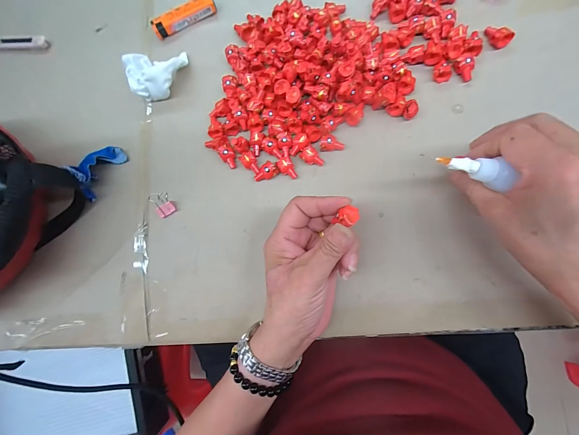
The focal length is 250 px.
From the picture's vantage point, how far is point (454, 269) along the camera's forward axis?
236mm

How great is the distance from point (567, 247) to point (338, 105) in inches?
8.21

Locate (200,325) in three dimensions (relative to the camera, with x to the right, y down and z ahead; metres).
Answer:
(-0.095, 0.115, 0.269)

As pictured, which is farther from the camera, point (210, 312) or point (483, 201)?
point (210, 312)

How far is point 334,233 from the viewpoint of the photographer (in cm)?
19.4

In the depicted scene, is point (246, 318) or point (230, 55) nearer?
point (246, 318)

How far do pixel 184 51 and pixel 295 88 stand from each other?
0.153 metres

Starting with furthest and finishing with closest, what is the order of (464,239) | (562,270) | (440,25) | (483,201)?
(440,25), (464,239), (483,201), (562,270)

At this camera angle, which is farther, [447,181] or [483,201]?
[447,181]

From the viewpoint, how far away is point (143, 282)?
0.274m

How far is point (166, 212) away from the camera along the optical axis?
27.6cm

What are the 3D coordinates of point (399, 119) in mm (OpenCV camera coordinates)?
(116, -103, 264)

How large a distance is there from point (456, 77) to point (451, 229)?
160 millimetres

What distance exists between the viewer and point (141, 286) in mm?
274

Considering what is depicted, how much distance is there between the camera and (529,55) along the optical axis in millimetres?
254

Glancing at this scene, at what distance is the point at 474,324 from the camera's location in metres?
0.236

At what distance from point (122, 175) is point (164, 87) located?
0.363ft

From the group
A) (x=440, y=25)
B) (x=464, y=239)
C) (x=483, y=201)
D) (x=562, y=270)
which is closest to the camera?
(x=562, y=270)

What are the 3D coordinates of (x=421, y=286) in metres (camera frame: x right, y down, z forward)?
(0.127, 0.067, 0.241)

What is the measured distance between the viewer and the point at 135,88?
0.284 meters

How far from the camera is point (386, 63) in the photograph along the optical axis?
26.4cm

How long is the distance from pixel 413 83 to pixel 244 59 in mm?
185

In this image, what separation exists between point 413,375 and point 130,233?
358 mm
